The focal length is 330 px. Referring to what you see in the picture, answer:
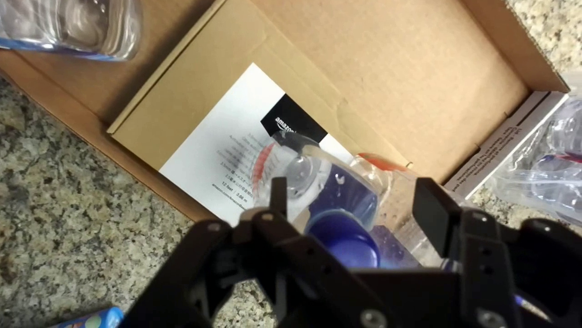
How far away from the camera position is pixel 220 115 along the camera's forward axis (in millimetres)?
297

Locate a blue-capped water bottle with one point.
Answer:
[341,201]

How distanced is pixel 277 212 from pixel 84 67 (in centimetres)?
26.5

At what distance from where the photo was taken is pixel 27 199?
0.32 metres

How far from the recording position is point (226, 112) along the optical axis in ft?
0.98

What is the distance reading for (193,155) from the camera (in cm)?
30.2

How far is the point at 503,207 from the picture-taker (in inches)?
15.56

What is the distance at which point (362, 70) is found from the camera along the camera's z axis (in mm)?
329

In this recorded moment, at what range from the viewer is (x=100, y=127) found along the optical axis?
297 mm

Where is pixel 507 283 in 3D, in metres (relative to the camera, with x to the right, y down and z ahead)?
(0.053, 0.029, 0.083)

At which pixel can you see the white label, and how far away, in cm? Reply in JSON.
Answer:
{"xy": [213, 150], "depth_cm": 30.4}

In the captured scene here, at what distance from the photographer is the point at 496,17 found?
310 mm

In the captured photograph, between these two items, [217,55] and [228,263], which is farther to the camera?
[217,55]

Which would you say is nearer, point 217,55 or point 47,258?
point 217,55

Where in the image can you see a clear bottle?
(73, 27)

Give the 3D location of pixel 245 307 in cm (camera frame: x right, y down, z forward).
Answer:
(-5.4, 16.2, 37.9)

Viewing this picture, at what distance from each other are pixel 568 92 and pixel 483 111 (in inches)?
2.89

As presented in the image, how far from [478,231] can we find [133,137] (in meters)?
0.27

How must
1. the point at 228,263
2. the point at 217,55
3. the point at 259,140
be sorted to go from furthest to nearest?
the point at 259,140 → the point at 217,55 → the point at 228,263

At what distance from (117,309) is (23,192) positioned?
148mm
